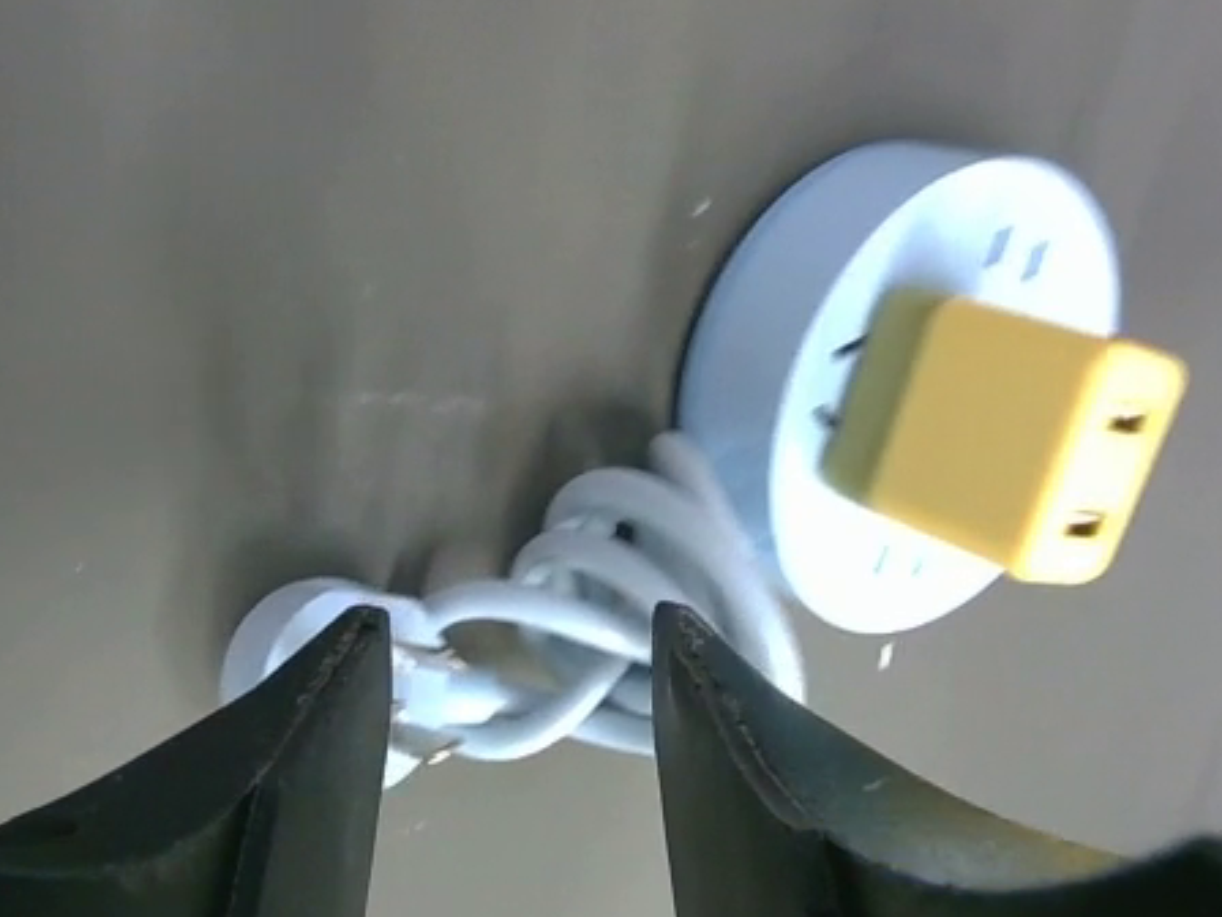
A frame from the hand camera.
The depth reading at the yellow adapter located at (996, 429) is 6.8 in.
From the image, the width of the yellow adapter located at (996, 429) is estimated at 2.0 in.
